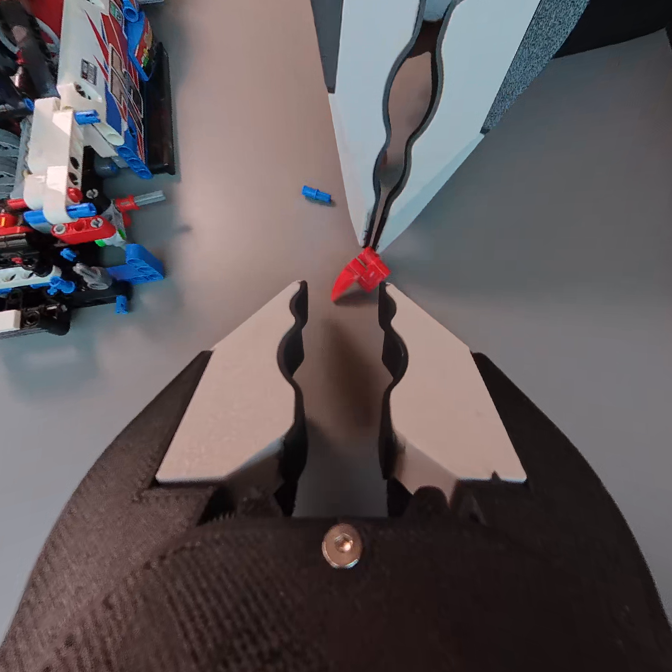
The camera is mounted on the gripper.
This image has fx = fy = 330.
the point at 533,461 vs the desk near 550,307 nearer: the point at 533,461
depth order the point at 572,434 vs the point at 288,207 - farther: the point at 288,207
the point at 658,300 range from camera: 15.9 cm
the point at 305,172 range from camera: 18.6 cm
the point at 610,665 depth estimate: 4.1 cm
